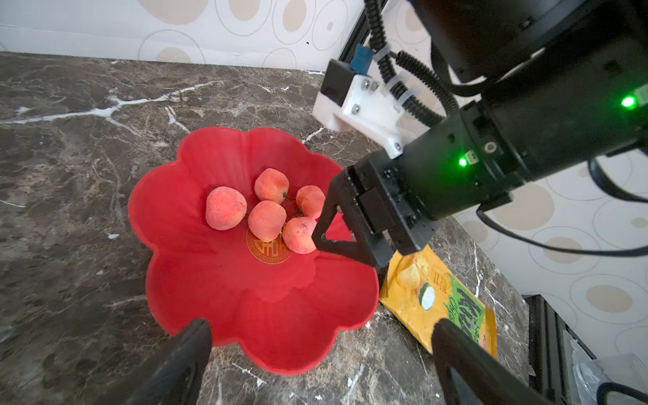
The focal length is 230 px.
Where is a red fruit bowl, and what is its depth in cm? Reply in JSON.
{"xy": [277, 300], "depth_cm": 24.0}
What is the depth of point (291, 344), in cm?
19.1
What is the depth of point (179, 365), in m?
0.07
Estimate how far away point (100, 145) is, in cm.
24.0
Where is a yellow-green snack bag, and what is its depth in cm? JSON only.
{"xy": [424, 294], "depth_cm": 31.6}
